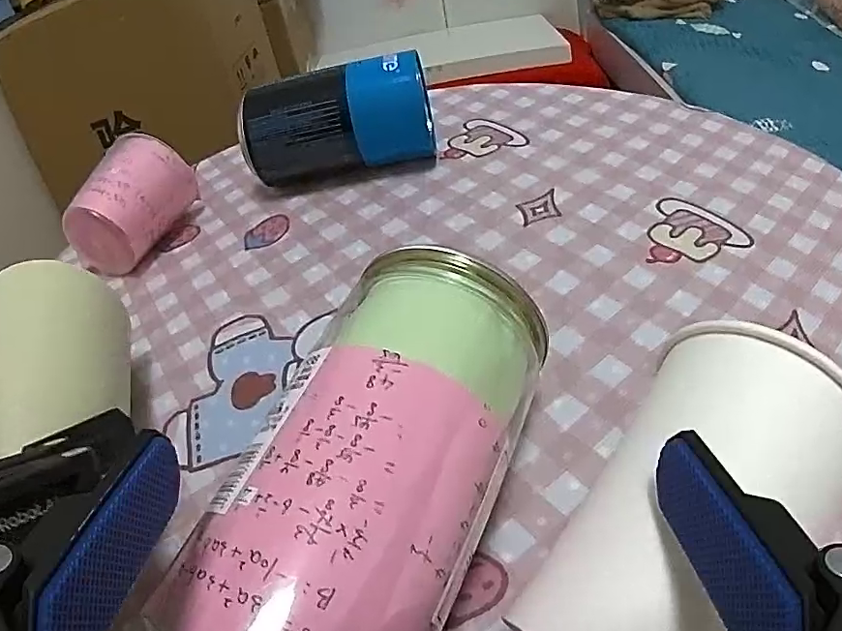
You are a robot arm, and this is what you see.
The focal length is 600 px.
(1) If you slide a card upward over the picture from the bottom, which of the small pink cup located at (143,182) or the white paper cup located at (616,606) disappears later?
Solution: the small pink cup
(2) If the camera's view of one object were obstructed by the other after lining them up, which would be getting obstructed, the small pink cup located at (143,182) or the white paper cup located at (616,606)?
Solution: the small pink cup
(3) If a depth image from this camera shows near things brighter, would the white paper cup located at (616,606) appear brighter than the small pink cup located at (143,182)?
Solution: yes
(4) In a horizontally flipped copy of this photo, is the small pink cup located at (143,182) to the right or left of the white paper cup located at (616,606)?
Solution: right
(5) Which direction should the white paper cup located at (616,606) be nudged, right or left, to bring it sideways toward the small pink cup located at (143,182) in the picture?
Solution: left
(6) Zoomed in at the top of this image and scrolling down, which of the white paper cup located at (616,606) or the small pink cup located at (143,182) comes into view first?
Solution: the small pink cup
